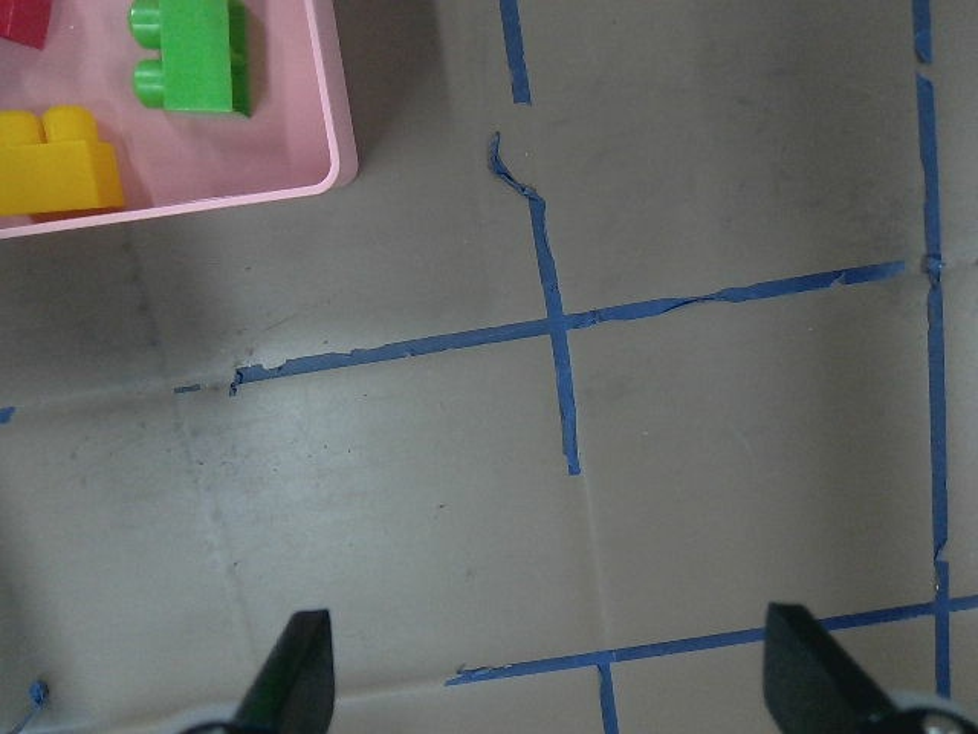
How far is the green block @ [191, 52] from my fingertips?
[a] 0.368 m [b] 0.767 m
a
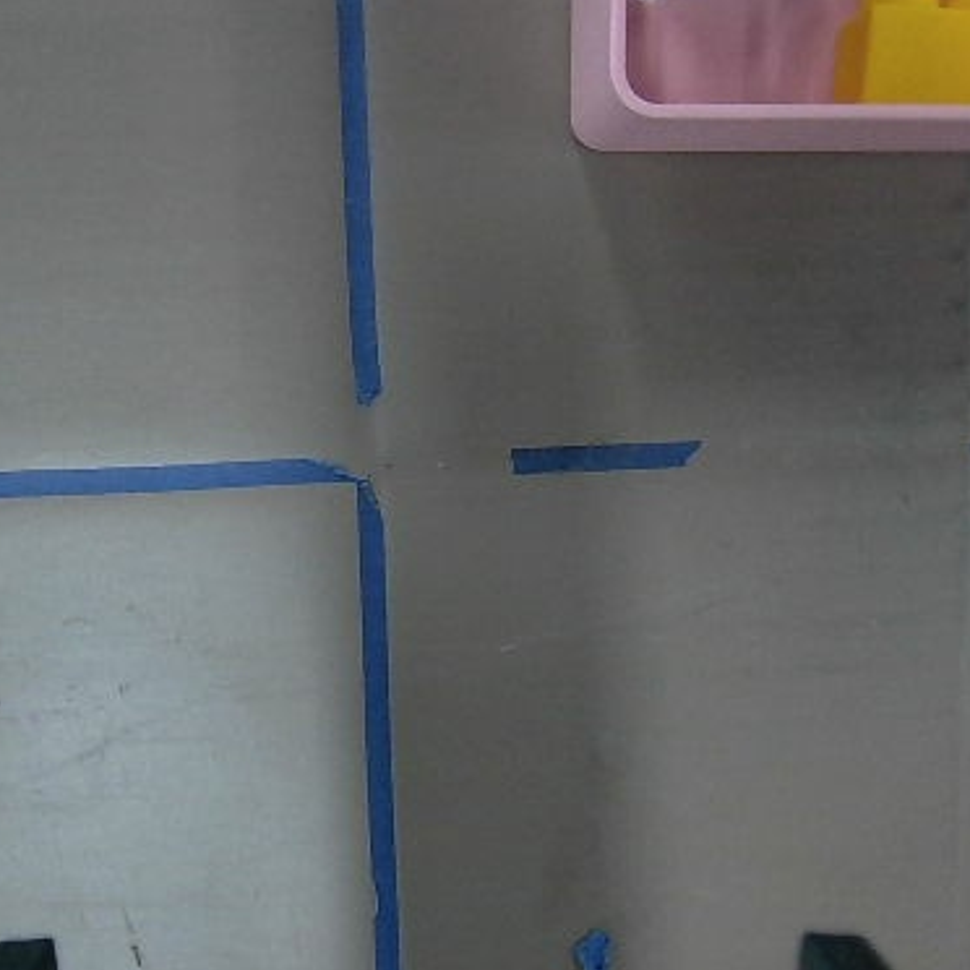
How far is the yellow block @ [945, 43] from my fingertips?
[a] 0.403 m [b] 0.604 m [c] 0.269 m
a
